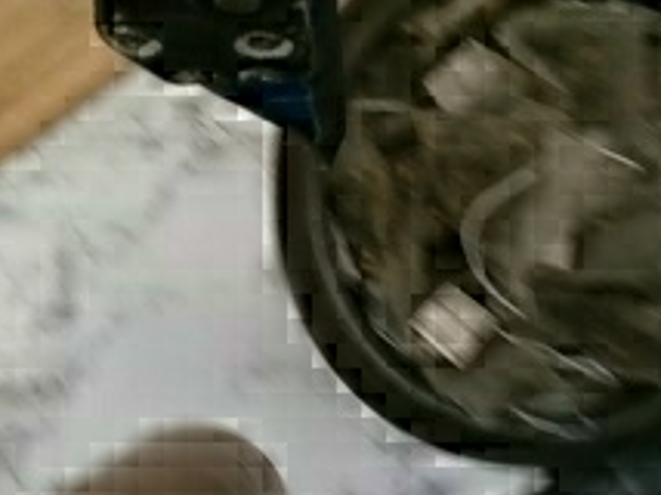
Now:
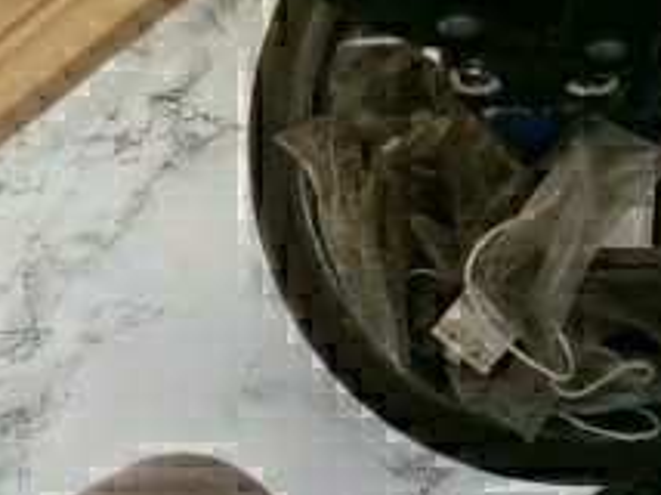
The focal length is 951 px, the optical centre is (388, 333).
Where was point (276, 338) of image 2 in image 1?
[281, 324]
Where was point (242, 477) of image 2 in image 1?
[247, 444]
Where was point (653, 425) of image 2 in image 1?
[586, 423]
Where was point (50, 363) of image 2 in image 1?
[81, 337]
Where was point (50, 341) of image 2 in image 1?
[82, 318]
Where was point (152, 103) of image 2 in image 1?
[173, 108]
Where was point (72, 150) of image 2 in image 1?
[102, 148]
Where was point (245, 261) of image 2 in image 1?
[256, 255]
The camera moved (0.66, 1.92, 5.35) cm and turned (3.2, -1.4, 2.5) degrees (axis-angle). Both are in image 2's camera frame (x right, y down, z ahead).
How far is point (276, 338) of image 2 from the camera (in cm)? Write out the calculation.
In image 1: (281, 324)
Lens distortion: small
With the camera's turn undone = (281, 324) rotated by (-3.2, 1.4, -2.5) degrees = (305, 381)
Shift in y = 381 − 338 = 43 px
Pixels from centre = 381 − 333 = 48 px
Depth = (focal length × move down − pixels from centre × move ahead) / shift = (951 × 1.92 − 48 × 5.35) / 43 = (1825.92 − 256.8) / 43 = 1569.12 / 43 = 36.5 cm
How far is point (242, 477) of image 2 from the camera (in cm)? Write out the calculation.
In image 1: (247, 444)
Lens distortion: small
With the camera's turn undone = (247, 444) rotated by (-3.2, 1.4, -2.5) degrees = (276, 503)
Shift in x = 276 − 242 = 34 px
Pixels from centre = 276 − 388 = -112 px
Depth = (focal length × move right − pixels from centre × move ahead) / shift = (951 × 0.66 − (-112) × 5.35) / 34 = (627.66 − (-599.2)) / 34 = 1226.86 / 34 = 36.1 cm
